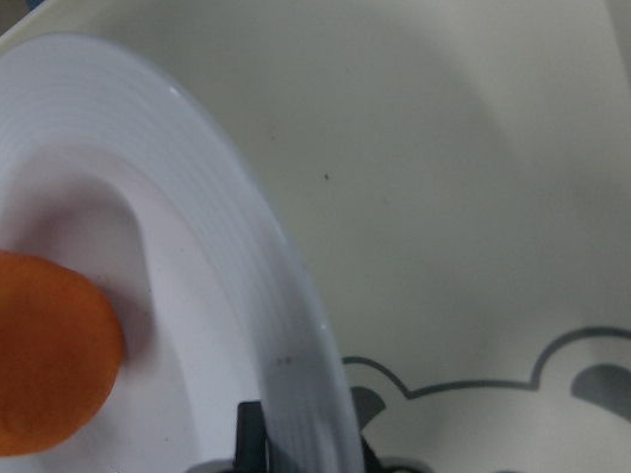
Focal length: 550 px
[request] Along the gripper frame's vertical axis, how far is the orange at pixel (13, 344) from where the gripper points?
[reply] 2.5 centimetres up.
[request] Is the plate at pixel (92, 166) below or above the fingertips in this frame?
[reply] Above.
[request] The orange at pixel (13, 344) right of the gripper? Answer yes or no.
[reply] No.
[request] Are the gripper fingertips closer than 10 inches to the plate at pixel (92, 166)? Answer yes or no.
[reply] Yes.
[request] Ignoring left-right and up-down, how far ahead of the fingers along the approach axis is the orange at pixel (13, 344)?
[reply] 1.3 centimetres.
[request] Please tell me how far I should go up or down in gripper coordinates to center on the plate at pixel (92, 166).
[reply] 7.9 centimetres up.
